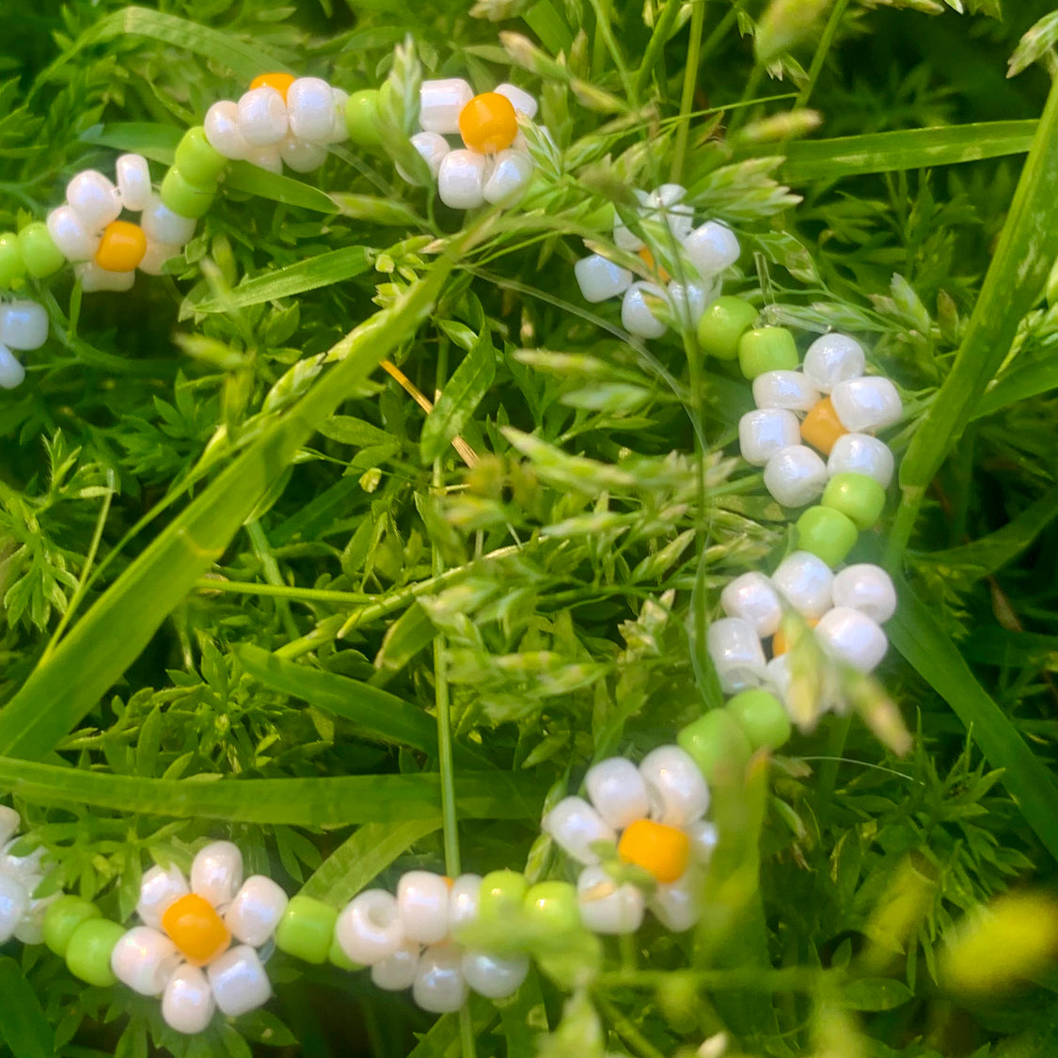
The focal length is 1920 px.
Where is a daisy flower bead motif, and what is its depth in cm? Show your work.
Pixel: (202, 939)
Edge pixels: (163, 1018), (240, 850)
Size in the image = sqrt((240 - 163)^2 + (1018 - 850)^2) = 185 px
True size: about 1.1 cm
Depth = focal length * true size / size in the image = 1920 * 1.1 / 185 = 11.4 cm
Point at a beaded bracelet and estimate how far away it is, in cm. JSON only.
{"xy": [426, 906], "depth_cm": 10.9}
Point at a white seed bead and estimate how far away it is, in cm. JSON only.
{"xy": [673, 786], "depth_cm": 10.6}
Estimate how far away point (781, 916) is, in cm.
11.7
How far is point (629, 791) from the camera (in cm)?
10.7
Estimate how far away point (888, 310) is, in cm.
11.8
